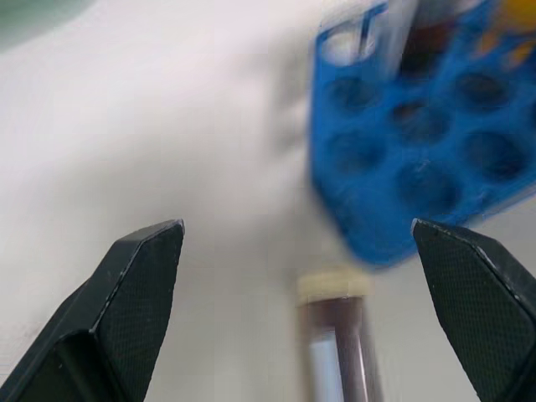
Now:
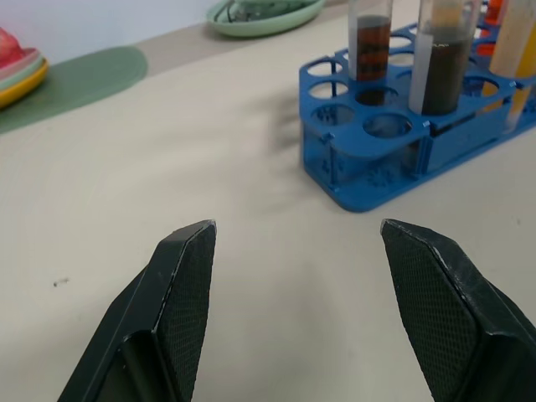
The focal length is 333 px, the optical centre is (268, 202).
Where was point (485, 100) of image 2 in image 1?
out of view
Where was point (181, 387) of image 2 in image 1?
on the gripper
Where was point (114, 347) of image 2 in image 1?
on the gripper
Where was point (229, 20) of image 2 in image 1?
out of view
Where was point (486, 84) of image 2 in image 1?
out of view
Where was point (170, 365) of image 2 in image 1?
on the gripper
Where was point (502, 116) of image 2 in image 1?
out of view
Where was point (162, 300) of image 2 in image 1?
on the gripper
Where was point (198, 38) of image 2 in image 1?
out of view
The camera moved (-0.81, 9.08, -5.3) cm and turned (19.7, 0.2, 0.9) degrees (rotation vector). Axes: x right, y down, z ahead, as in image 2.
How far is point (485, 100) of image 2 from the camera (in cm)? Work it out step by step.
Match in image 1: out of view, so can't triangulate
Estimated depth ≈ 19.9 cm
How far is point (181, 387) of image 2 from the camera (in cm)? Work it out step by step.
Match in image 1: it moves with the camera, so can't triangulate
Estimated depth ≈ 6.7 cm
